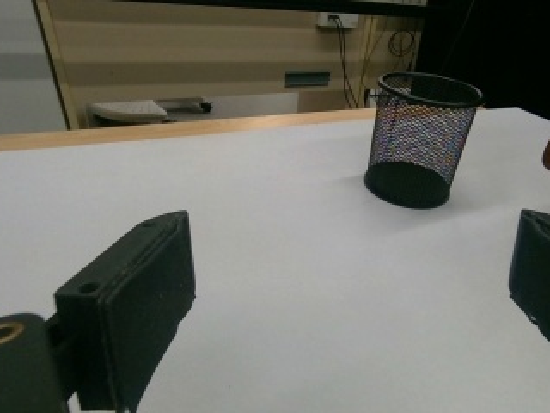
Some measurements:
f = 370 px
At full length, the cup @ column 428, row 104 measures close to 0.13 meters.
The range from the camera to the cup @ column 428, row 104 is 0.28 meters.
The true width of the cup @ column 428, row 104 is 0.07 meters.
